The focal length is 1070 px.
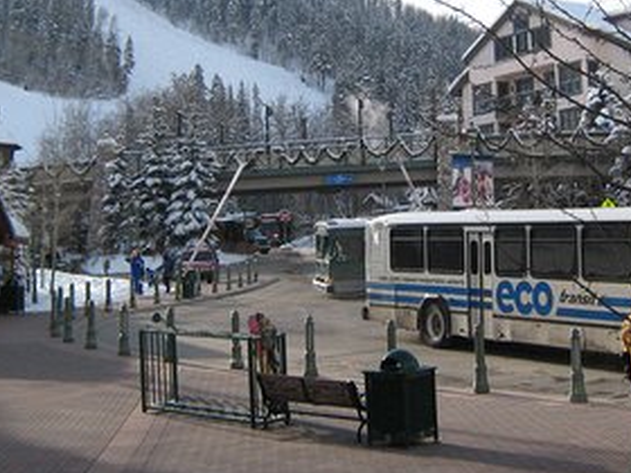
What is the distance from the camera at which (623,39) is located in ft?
12.2

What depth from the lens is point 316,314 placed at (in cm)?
3336

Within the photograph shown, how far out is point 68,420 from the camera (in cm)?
1442

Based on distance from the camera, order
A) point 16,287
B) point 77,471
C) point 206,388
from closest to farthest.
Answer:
point 77,471 < point 206,388 < point 16,287

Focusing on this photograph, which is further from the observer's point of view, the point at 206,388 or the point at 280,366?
the point at 206,388

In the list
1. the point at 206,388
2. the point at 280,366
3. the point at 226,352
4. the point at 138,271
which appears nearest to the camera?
the point at 280,366

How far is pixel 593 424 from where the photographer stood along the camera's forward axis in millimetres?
12668

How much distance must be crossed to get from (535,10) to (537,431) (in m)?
9.13

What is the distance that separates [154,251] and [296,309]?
119 feet

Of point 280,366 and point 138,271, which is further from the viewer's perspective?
point 138,271

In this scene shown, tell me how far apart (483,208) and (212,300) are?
69.9 feet

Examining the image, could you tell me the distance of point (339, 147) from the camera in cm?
7007

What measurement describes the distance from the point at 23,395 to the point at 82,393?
3.00 feet

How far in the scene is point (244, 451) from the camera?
1170 cm

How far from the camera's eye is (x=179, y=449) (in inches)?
471

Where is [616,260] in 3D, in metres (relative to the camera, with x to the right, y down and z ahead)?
(5.10, 0.39, 18.24)

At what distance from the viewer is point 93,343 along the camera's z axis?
25.2m

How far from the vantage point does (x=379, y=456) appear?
1121 cm

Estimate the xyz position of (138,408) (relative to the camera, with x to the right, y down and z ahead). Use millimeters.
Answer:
(-2458, 2373, 15271)

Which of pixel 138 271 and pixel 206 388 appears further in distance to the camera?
pixel 138 271

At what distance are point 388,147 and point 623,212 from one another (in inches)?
1739

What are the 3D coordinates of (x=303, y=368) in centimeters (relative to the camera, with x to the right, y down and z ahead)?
(-23, 243, 2040)

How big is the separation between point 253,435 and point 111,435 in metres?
1.74
